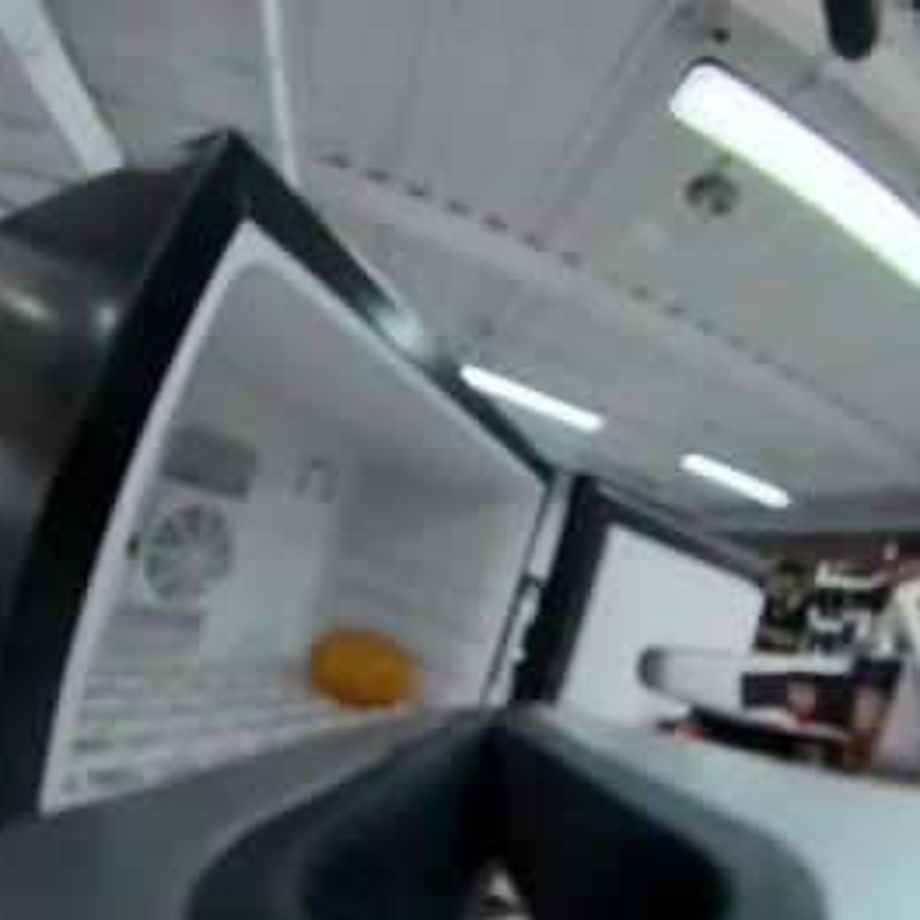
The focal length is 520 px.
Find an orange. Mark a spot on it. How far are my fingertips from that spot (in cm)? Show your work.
Where the fingertips would meet: at (521, 690), depth ≈ 11.0 cm
Orange: at (362, 666), depth ≈ 41.4 cm
Ahead = object depth - fingertip depth = 41.4 - 11.0 = 30.4 cm
Right of the fingertips ≈ -11.0 cm
Down from the fingertips ≈ 12.9 cm
Total distance = √(ahead² + right² + down²) = √(30.4² + (-11.0)² + 12.9²) = 34.8 cm
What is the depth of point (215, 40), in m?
0.759
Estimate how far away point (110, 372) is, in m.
0.133
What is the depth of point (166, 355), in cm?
14.8
